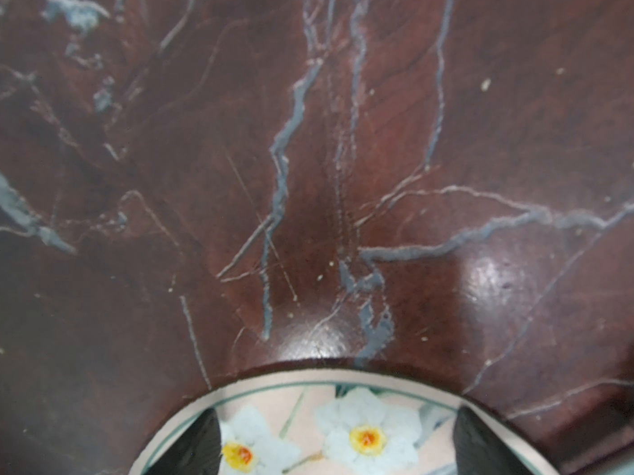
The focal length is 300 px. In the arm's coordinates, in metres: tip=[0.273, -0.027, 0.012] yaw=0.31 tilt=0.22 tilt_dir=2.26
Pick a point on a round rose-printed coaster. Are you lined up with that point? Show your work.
Round rose-printed coaster: pixel (340, 451)
Spot straight below the gripper: (336, 415)
Offset right in the image ≈ 0.002 m
Offset up in the image ≈ -0.013 m
Image right, in the arm's axes = (cos(yaw), sin(yaw)) = (cos(0.31), sin(0.31)) = (0.952, 0.305)
Image up, in the arm's axes = (-sin(yaw), cos(yaw)) = (-0.305, 0.952)
Move = offset right × image right + offset up × image up = 0.002 × (0.952, 0.305) + (-0.013) × (-0.305, 0.952) = (0.006, -0.012) m
New position = tip + move = (0.273, -0.027) + (0.006, -0.012) = (0.279, -0.039) m
Length of the move = √(0.006² + (-0.012)²) = 0.013 m
Lined up (within 0.02 m)? 0.013 < 0.02, so yes
